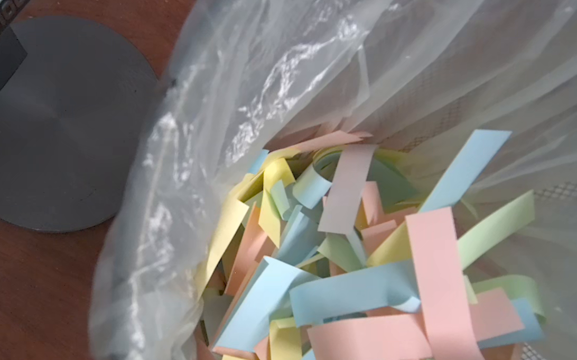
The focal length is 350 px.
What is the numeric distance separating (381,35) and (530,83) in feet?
0.244

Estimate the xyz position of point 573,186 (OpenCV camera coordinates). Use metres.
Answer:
(0.126, 0.005, 0.188)

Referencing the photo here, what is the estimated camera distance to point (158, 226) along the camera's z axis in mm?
68

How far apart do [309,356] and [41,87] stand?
310 mm

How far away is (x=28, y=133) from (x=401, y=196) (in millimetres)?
307

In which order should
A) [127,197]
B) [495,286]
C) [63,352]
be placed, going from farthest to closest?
[63,352] > [495,286] > [127,197]

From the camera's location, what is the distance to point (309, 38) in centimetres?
11.8

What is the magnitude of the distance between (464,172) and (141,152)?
0.553ft

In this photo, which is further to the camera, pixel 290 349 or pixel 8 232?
pixel 8 232

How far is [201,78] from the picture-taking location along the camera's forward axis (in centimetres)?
7.8

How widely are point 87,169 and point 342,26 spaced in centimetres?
26.2

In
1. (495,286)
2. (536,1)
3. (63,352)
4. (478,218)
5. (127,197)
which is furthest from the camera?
(63,352)

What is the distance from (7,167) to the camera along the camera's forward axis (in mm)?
274

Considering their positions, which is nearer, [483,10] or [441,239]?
[483,10]

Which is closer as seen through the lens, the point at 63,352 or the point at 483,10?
the point at 483,10

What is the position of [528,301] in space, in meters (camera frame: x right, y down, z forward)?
(0.109, 0.054, 0.183)

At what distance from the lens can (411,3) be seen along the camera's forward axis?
0.137 meters

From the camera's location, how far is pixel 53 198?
0.280 meters

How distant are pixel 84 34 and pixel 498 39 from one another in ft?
1.067

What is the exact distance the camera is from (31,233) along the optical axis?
27.2 cm

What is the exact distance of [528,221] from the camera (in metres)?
0.203

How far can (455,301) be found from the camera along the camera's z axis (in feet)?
0.561

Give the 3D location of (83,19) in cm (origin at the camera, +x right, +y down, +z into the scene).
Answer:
(-19.6, -14.3, 32.4)
